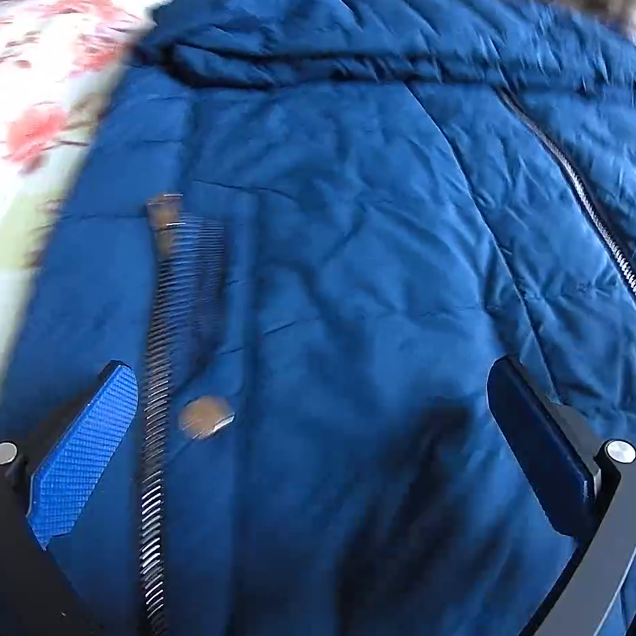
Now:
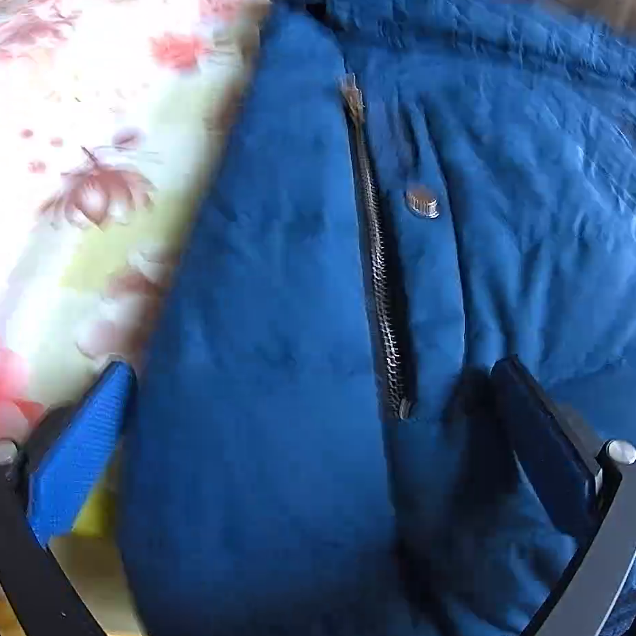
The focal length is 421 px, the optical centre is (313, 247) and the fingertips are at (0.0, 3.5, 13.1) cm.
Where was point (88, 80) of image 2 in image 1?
out of view
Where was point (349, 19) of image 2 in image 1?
[206, 67]
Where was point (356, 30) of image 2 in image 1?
[216, 79]
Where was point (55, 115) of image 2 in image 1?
out of view
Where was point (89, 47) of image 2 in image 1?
out of view
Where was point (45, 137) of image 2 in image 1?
out of view
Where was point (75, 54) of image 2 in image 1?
out of view
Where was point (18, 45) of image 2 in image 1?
out of view
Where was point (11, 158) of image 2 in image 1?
out of view
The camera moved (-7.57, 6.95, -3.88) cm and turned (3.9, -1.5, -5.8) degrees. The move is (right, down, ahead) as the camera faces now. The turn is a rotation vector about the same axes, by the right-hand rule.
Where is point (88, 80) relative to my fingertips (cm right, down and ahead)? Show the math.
Same point in image 1: out of view, so can't triangulate
Depth ≈ 21.1 cm
Right of the camera ≈ -13.5 cm
Down from the camera ≈ -10.0 cm
From the fingertips = (right, down, depth) - fingertips = (-13.5, -10.0, 21.1) - (0.0, 3.5, 13.1) = (-13.5, -13.5, 8.0) cm
Between the fingers? no
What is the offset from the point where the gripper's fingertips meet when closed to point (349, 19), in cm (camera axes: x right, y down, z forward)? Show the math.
Same point in image 1: (206, 67)
Lens distortion: too large to triangulate
Depth ≈ 29.1 cm
Right of the camera ≈ 2.8 cm
Down from the camera ≈ -17.7 cm
From the fingertips = (right, down, depth) - fingertips = (2.8, -17.7, 29.1) - (0.0, 3.5, 13.1) = (2.8, -21.2, 16.0) cm
Between the fingers? no
